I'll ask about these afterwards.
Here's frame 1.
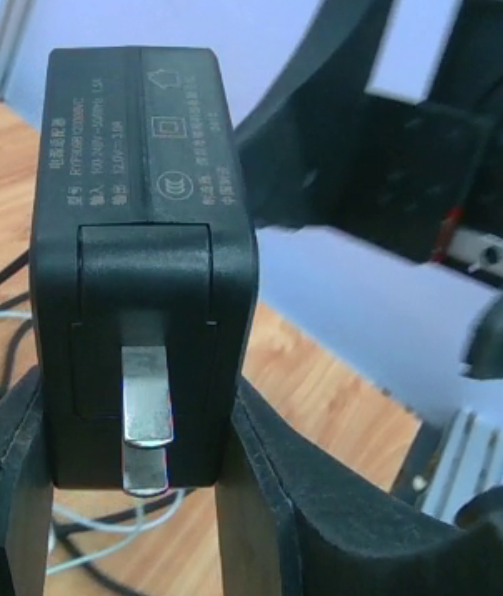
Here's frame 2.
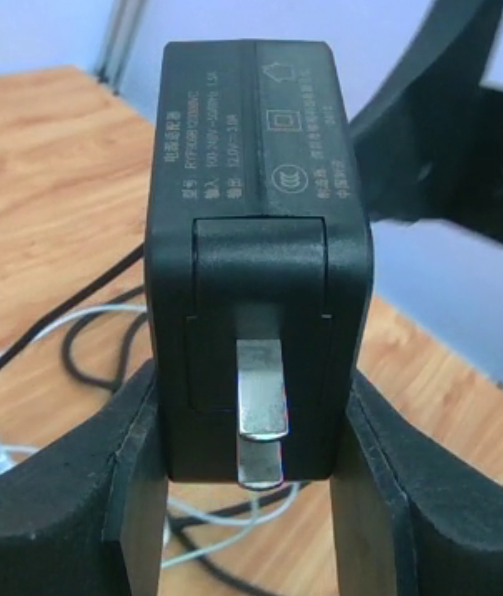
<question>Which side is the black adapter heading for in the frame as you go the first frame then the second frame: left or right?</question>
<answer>Right.</answer>
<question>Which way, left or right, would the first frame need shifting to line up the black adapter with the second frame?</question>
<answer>Right.</answer>
